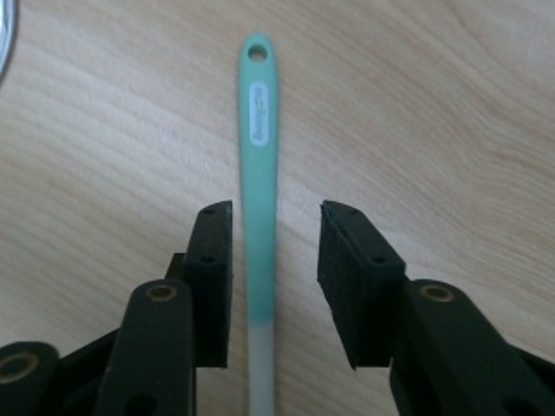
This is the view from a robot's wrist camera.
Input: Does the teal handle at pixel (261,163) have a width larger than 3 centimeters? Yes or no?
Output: No
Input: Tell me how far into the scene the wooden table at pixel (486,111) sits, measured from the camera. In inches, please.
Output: 5.9
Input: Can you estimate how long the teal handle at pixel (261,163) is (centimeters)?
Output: 11.0
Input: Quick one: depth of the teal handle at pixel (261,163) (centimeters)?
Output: 14.2
